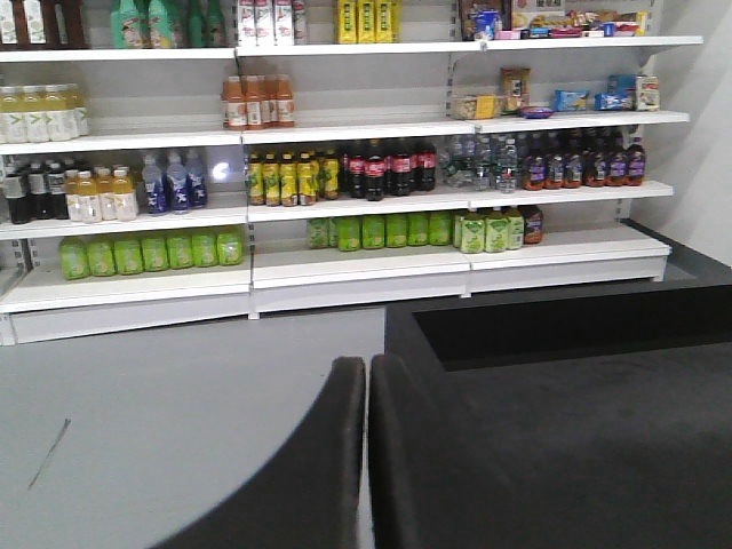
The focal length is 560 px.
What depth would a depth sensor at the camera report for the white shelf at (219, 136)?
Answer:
205.1 centimeters.
